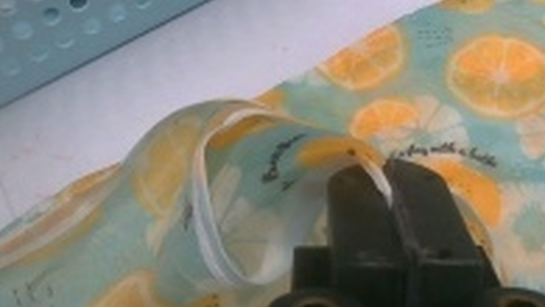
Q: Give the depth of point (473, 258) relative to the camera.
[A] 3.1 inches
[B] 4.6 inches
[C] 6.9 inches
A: A
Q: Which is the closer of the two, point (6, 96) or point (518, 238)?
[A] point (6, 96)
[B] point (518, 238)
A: B
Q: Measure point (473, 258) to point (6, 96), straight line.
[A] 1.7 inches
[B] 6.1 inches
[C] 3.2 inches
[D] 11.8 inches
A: D
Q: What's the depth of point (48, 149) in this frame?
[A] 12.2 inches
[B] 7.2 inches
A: A
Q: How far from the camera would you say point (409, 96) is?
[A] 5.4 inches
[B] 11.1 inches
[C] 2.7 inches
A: B
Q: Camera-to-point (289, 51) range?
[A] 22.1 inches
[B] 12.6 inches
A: B
